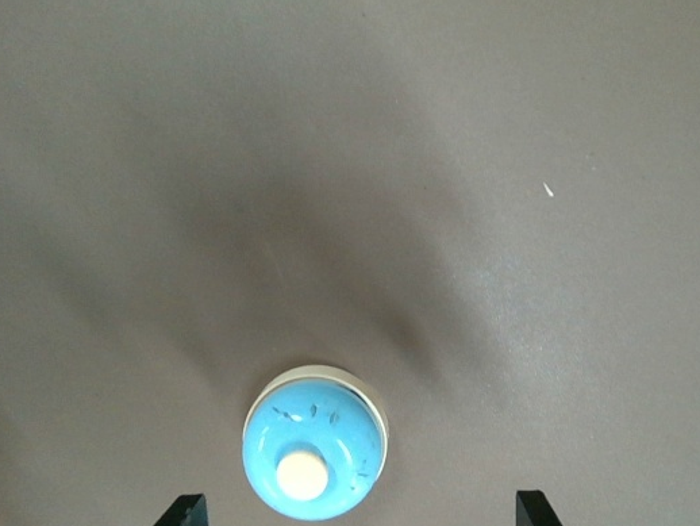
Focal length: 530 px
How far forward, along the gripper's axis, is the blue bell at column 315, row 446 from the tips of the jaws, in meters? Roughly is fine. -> approx. 0.04 m
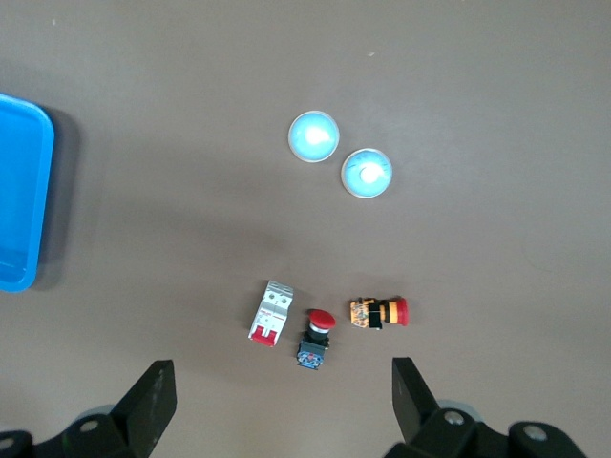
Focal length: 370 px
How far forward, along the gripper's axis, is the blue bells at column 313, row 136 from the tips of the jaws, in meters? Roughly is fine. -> approx. 0.30 m
